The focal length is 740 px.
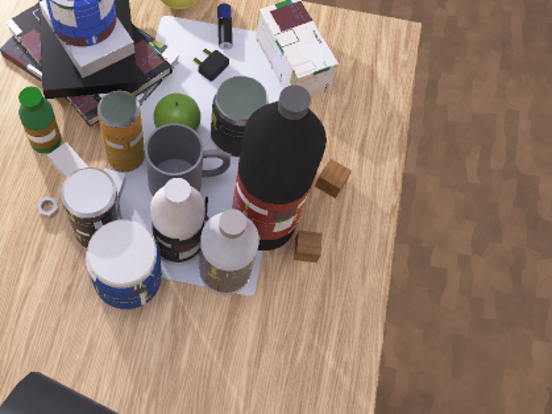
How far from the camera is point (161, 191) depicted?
85.1 centimetres

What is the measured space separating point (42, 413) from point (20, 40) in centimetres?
71.5

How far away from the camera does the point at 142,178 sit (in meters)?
1.000

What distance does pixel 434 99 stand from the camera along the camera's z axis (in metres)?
2.149

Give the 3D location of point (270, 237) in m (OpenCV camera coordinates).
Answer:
(-0.008, 0.039, 0.936)

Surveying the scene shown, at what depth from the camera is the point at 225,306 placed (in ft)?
3.098

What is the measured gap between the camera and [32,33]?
1030 mm

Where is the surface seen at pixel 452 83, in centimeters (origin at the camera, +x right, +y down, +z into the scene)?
(49.8, -35.3, 217.7)

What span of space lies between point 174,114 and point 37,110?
0.181m

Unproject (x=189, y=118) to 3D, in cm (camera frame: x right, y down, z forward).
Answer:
(-11.7, -12.0, 98.4)

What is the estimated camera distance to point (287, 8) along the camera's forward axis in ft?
3.456

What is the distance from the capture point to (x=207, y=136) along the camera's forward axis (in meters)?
1.037

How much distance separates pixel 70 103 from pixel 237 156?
0.248 meters

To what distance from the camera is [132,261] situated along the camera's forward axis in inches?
33.38

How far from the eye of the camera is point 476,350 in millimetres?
1875
